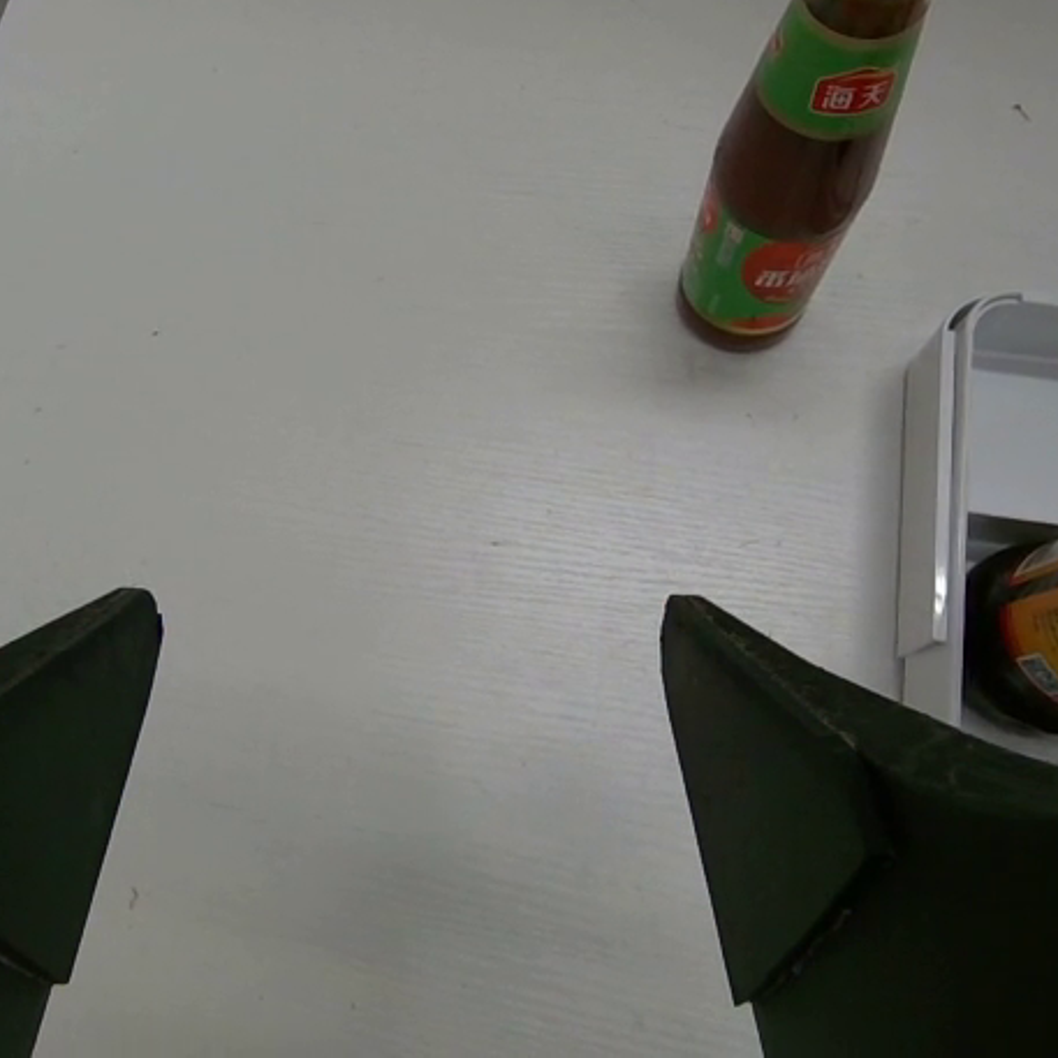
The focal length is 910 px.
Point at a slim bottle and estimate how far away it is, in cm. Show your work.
Pixel: (802, 149)
Endpoints: (742, 99), (879, 168)
Size in pixels = √((879 − 742)² + (168 − 99)²) = 153 px
Physical size ≈ 4.9 cm
Depth = focal length × physical size / size in pixels = 910 × 4.9 / 153 = 29.1 cm
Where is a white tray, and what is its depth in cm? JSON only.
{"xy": [1047, 408], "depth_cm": 35.3}
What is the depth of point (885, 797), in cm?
7.3
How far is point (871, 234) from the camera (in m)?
0.392
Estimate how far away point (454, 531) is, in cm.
37.0
